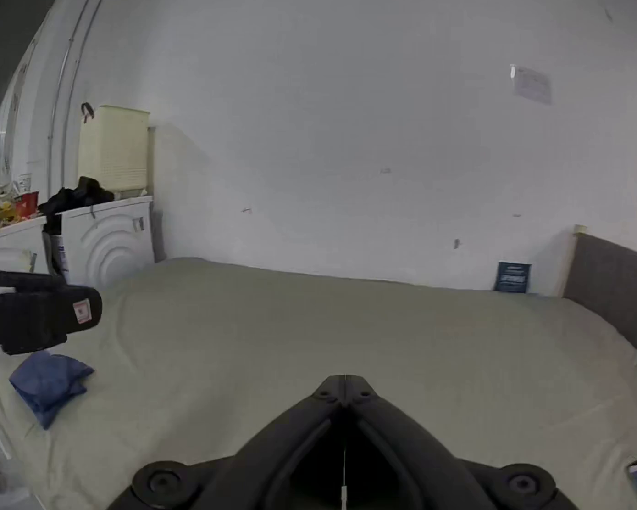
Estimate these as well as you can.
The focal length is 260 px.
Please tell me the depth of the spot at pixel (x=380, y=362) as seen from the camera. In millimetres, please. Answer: 537 mm.
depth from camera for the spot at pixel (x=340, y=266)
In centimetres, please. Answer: 117.1 cm.
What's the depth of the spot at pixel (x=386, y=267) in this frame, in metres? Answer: 1.116 m.
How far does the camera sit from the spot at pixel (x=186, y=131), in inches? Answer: 49.0 in.
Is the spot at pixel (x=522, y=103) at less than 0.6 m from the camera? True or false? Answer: False.
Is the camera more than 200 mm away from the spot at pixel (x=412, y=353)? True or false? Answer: True.
